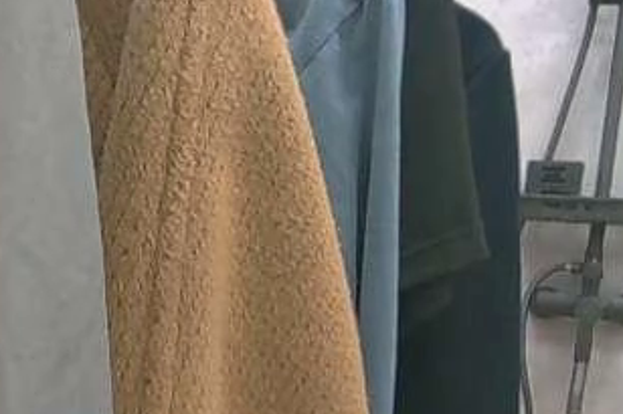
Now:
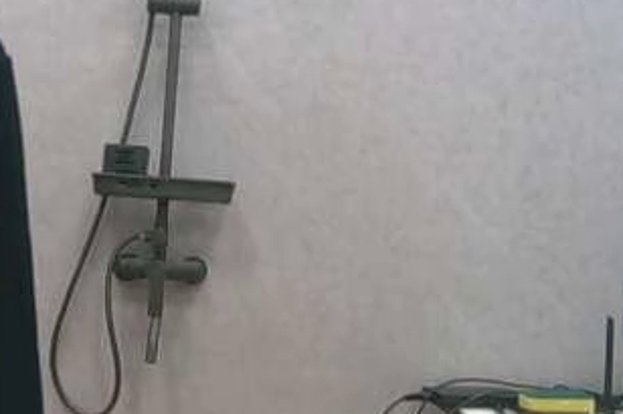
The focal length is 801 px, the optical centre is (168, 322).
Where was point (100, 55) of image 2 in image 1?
[524, 60]
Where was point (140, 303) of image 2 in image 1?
[561, 346]
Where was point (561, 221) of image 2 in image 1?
out of view
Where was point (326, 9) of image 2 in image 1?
out of view
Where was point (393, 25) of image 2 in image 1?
out of view
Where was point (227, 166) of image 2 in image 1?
out of view
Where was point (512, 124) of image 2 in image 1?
out of view
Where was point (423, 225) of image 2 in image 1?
out of view
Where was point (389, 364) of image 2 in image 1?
out of view
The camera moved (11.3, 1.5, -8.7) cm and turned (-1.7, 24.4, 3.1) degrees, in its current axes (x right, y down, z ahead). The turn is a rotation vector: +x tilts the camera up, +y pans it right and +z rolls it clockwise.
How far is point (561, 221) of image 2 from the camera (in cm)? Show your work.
Match in image 1: out of view, so can't triangulate
Depth ≈ 166.7 cm
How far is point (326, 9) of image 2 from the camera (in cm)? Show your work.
Match in image 1: out of view, so can't triangulate
Depth ≈ 163.4 cm
